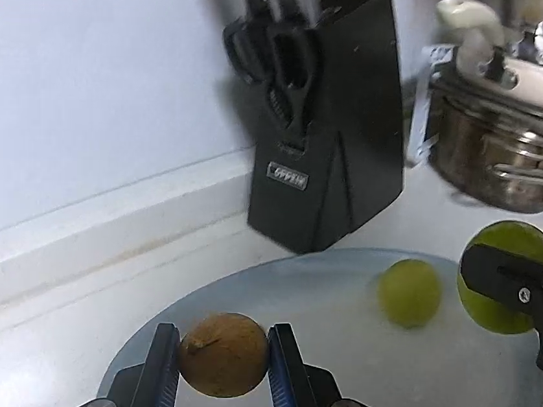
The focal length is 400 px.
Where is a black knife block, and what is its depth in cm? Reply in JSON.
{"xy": [315, 190], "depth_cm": 31.7}
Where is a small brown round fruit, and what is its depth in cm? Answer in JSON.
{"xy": [225, 350], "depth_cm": 10.8}
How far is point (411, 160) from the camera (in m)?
0.49
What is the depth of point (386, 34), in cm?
27.6
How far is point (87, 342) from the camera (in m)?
0.28
